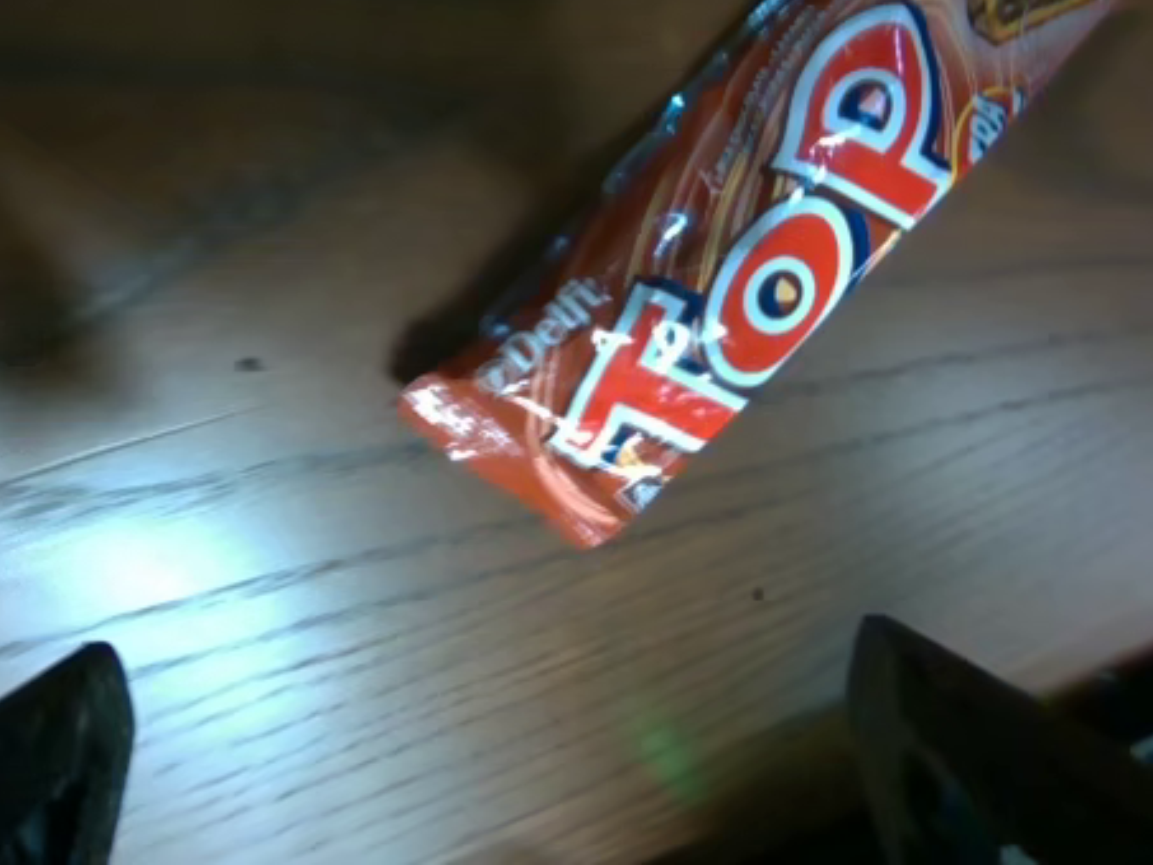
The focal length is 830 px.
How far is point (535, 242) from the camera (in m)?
0.148
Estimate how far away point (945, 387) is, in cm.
19.7
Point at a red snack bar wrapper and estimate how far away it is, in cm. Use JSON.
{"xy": [876, 75], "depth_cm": 13.6}
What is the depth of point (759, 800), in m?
0.221
